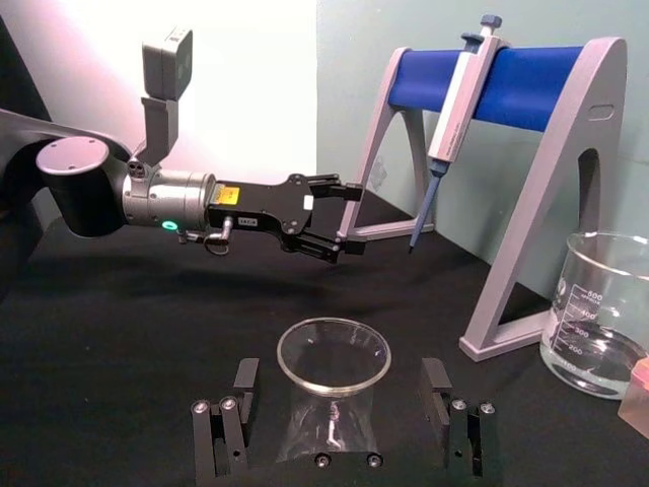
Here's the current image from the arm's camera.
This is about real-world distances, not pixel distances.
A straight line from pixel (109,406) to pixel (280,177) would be 85.7 cm long.
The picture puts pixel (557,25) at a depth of 41.2 cm.
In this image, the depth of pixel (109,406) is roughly 31.2 cm.
